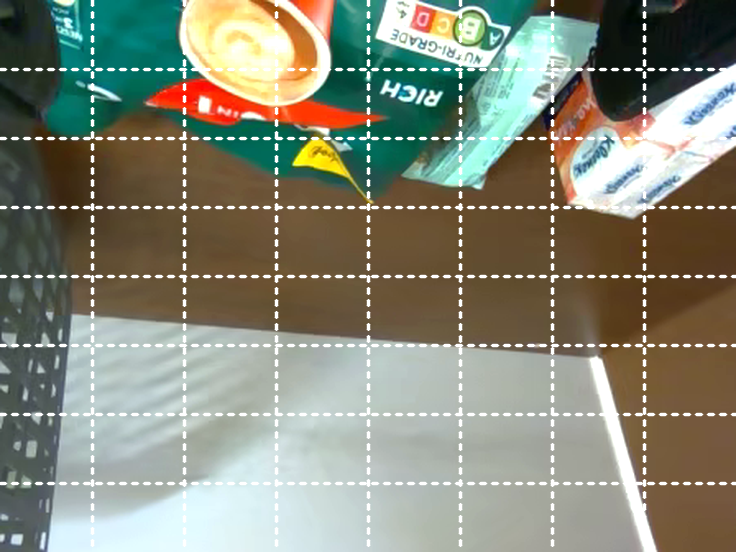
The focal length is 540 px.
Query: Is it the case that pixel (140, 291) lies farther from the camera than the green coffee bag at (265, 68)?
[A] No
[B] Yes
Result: B
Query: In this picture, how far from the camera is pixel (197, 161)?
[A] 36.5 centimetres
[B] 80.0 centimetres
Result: A
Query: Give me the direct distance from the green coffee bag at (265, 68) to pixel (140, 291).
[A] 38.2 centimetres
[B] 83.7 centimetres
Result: A
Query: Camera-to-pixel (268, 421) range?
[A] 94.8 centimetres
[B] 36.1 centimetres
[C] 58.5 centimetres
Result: C
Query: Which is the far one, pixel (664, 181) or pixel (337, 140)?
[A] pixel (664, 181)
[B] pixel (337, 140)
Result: A
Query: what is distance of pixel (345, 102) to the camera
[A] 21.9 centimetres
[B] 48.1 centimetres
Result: A
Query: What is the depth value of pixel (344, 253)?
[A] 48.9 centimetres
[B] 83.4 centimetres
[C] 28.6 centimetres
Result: A
